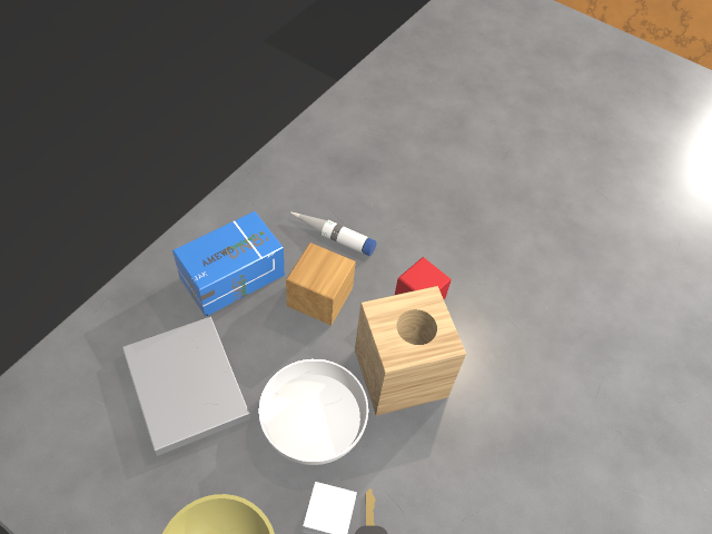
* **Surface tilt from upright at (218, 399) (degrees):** 90
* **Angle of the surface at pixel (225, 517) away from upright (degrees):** 42
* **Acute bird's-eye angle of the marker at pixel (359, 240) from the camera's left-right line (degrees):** 27
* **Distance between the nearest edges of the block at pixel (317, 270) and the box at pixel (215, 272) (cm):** 1.7
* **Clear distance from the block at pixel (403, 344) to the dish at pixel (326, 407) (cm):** 0.7
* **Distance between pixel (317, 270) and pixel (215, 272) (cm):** 8.4
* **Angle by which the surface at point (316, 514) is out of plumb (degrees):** 90
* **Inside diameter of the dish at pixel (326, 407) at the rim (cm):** 8.1
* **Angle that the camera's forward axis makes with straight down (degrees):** 35
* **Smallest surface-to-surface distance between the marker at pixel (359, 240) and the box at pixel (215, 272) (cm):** 4.0
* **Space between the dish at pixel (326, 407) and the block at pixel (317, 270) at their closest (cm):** 4.3
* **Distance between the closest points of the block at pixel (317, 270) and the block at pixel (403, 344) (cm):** 3.0
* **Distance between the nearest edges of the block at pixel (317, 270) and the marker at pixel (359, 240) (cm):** 3.5
